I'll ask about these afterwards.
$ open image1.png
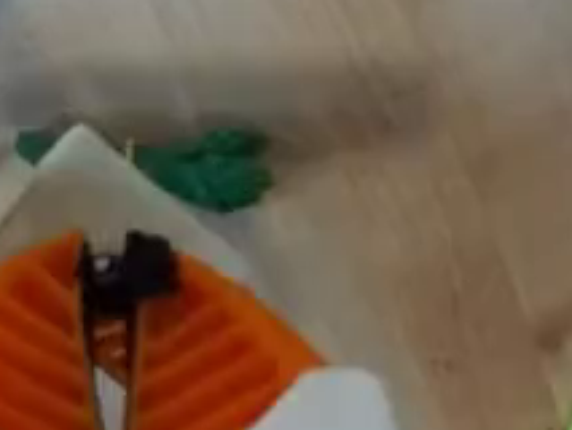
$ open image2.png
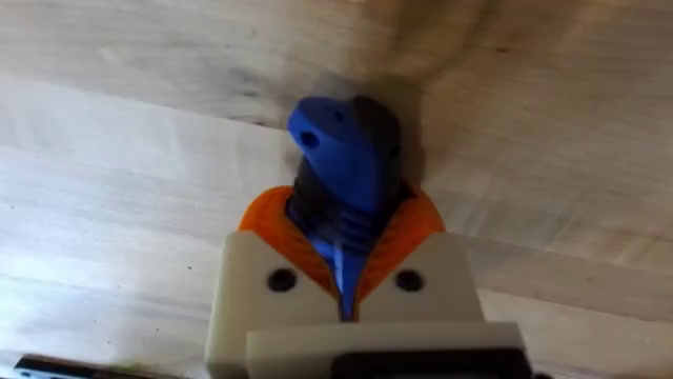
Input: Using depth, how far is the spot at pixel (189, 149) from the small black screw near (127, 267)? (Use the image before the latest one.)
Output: 0.204 meters.
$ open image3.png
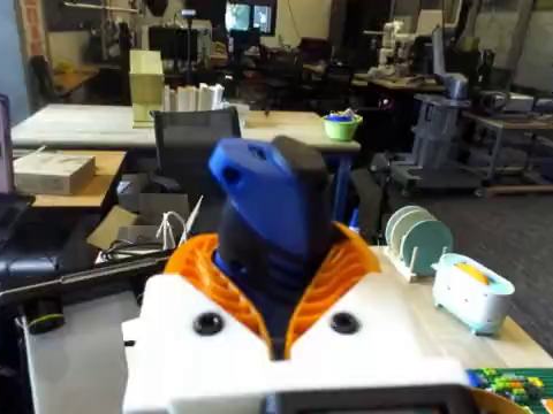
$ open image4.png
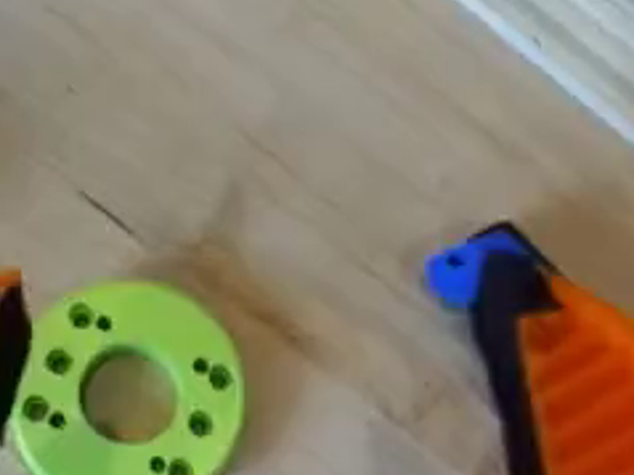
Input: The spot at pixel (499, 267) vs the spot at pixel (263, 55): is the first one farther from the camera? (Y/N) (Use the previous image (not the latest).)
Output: N.
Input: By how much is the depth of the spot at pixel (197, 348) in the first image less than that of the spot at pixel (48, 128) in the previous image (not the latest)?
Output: 2.002 meters.
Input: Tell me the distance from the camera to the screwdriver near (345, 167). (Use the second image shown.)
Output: 0.168 meters.
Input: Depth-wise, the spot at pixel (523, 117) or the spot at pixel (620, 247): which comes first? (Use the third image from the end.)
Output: The spot at pixel (523, 117).
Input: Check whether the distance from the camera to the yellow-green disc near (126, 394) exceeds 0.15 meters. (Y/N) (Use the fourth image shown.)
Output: Y.
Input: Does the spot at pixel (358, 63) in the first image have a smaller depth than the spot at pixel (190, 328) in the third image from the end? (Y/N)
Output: N.
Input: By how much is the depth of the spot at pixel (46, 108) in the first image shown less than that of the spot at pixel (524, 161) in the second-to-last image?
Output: 3.608 meters.
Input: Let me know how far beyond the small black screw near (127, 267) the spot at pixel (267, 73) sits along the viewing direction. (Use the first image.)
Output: 0.224 meters.
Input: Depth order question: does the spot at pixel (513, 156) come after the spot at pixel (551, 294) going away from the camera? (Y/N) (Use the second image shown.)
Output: N.
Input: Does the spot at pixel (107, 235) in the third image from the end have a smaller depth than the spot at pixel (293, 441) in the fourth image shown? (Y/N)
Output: Y.
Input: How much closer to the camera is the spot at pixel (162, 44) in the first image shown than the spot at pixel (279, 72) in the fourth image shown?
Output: 0.063 meters.
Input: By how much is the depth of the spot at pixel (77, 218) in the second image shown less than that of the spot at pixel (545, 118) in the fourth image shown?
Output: 0.232 meters.
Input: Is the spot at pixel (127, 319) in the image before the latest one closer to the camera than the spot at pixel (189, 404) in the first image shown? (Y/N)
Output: N.
